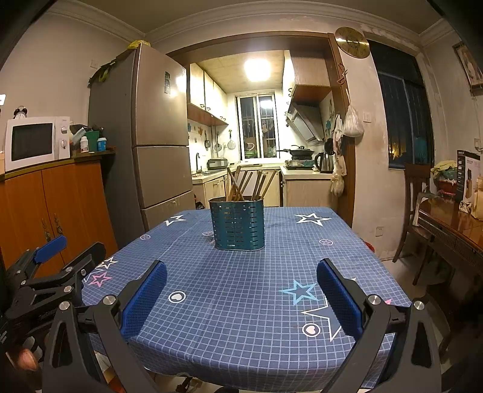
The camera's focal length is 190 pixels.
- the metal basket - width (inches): 6
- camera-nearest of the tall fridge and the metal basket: metal basket
